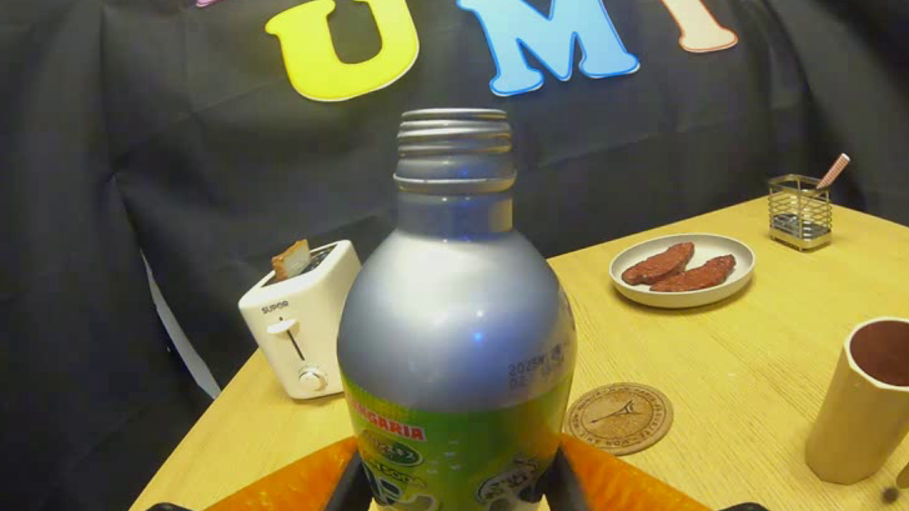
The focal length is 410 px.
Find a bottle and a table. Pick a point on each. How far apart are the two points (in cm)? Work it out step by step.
Bottle: pixel (457, 361), depth ≈ 8.4 cm
Table: pixel (772, 376), depth ≈ 26.5 cm
Difference across the image ≈ 27.6 cm
Depth difference = 26.5 − 8.4 = 18.1 cm
Straight-line distance = √(difference across the image² + depth difference²) = √(27.6² + 18.1²) = 33.0 cm
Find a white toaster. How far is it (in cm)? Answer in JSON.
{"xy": [301, 336], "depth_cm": 40.3}
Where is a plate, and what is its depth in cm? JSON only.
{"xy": [682, 271], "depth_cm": 48.7}
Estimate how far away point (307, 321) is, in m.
0.399
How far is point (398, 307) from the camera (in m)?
0.089
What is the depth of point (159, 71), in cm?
59.6
